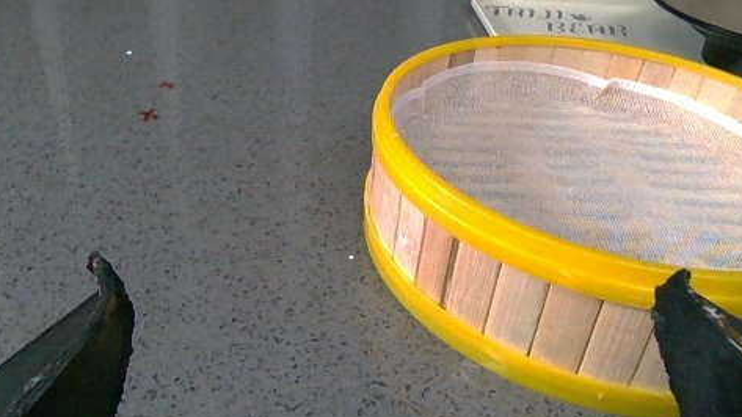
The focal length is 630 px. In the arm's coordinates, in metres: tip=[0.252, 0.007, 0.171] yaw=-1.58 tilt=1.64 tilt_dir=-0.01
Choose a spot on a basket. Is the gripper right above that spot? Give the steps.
Basket: pixel (546, 308)
Where the gripper would land: below the image
Offset right in the image ≈ 0.068 m
Offset up in the image ≈ 0.093 m
Image right, in the arm's axes = (cos(yaw), sin(yaw)) = (cos(-1.58), sin(-1.58)) = (-0.009, -1.000)
Image up, in the arm's axes = (-sin(yaw), cos(yaw)) = (1.000, -0.009)
Move = offset right × image right + offset up × image up = 0.068 × (-0.009, -1.000) + 0.093 × (1.000, -0.009) = (0.092, -0.069) m
Goal = tip + move = (0.252, 0.007) + (0.092, -0.069) = (0.344, -0.062) m
Length of the move = √(0.092² + (-0.069)²) = 0.115 m
Lined up (within 0.02 m)? 0.115 ≥ 0.02, so no
